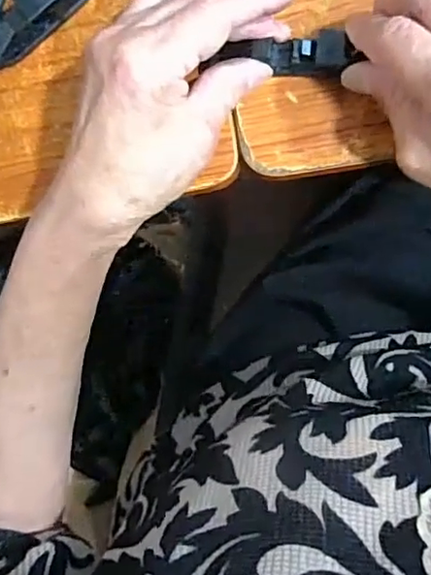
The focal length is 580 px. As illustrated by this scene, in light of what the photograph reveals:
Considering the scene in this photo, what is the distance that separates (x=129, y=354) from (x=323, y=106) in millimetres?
587

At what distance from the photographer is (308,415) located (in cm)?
27.8

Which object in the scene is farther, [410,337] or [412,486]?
[410,337]

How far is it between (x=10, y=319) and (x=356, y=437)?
172 millimetres

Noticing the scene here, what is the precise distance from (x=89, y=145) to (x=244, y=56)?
90mm

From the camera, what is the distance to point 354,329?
387 millimetres

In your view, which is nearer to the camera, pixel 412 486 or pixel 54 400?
pixel 412 486

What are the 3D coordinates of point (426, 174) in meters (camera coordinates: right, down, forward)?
(0.094, -0.051, 0.253)

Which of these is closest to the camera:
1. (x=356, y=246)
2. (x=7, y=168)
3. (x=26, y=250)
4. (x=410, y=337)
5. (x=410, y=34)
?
(x=410, y=34)

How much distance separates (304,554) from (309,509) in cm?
1.7

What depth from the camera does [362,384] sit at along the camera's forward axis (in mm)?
325

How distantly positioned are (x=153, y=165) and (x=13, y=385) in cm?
13.0

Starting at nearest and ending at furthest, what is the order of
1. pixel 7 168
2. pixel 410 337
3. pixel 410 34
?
1. pixel 410 34
2. pixel 7 168
3. pixel 410 337

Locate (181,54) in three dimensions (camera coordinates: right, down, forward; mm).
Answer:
(-15, -100, 240)

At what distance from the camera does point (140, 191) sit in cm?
26.5

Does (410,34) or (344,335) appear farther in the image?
(344,335)

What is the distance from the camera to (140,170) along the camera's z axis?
0.260 m

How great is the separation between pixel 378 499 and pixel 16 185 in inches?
9.47

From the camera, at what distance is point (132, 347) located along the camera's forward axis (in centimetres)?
82.6

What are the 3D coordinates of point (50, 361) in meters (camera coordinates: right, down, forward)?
(-0.083, 0.036, 0.301)

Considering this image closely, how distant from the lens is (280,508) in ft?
0.778

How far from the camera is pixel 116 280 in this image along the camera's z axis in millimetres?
800

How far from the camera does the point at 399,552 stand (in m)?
0.219
